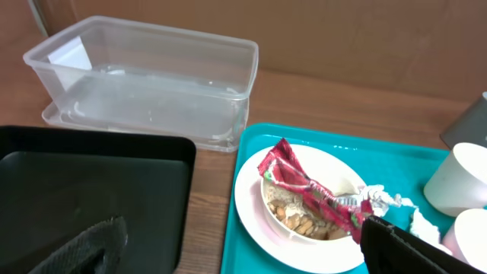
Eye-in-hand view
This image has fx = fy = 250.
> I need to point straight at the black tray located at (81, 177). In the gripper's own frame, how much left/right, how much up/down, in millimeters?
The in-plane displacement from the gripper axis to the black tray located at (81, 177) amounts to 215 mm left and 119 mm down.
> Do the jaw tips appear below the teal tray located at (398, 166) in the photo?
Yes.
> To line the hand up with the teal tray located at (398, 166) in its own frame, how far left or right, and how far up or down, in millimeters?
The sideways and vertical offset from the gripper's axis to the teal tray located at (398, 166) is 260 mm right and 154 mm down.
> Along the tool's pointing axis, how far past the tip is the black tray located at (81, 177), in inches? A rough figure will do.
8 in in the pointing direction.
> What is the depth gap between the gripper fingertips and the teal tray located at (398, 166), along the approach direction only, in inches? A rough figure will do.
Still 11 in.
